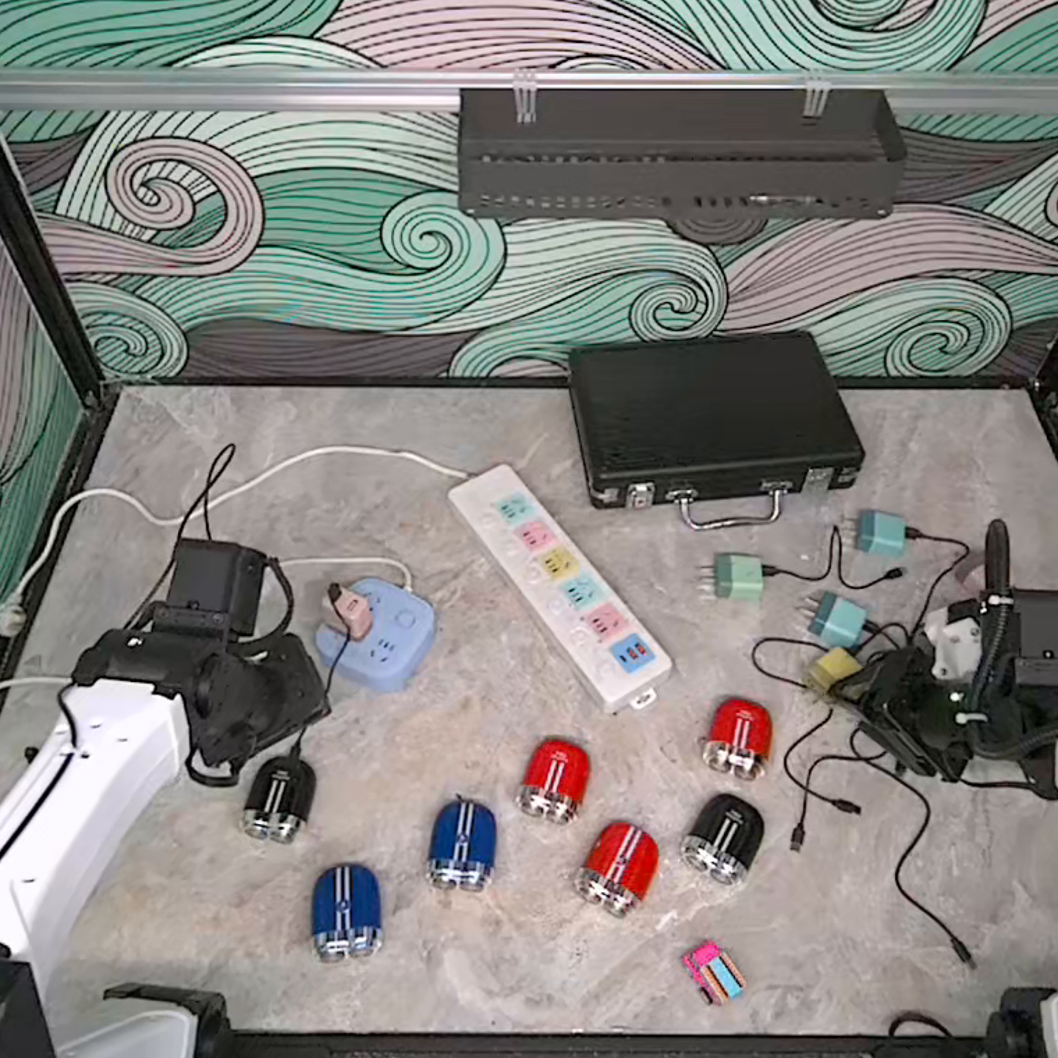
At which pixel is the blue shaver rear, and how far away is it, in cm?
(462, 831), 85.6 cm
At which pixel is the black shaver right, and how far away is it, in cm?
(724, 838), 84.7 cm
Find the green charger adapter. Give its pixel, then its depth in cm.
(738, 578), 103.4 cm
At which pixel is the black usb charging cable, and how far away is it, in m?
(835, 570), 1.056 m
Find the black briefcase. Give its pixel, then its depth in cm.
(725, 453), 107.9 cm
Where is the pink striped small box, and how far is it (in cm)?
(717, 976), 78.1 cm
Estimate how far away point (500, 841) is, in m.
0.879
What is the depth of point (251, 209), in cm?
110.2
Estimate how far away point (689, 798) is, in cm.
90.4
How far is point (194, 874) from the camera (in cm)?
86.5
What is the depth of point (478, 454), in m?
1.173
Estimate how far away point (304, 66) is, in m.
0.967
